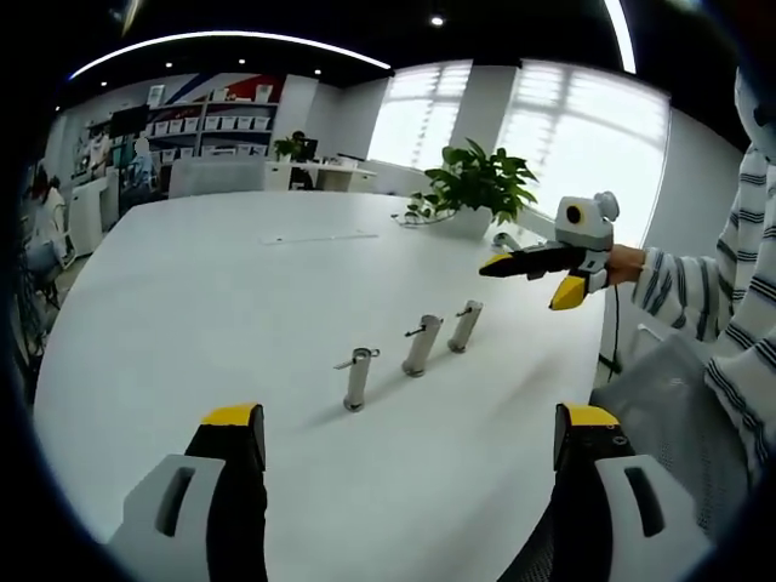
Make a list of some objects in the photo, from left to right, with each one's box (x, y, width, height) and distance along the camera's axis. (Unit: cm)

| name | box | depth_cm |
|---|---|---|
| white storage box | [221, 116, 15, 14] | 293.3 |
| white storage box | [238, 116, 15, 14] | 314.8 |
| white desk | [266, 161, 111, 32] | 326.7 |
| green potted plant | [273, 137, 29, 24] | 256.2 |
| silver metal cylinder | [335, 348, 45, 64] | 17.7 |
| white window blind | [369, 62, 103, 108] | 291.7 |
| silver metal cylinder | [401, 315, 42, 62] | 23.0 |
| green potted plant | [405, 138, 131, 101] | 78.5 |
| silver metal cylinder | [447, 299, 36, 54] | 30.8 |

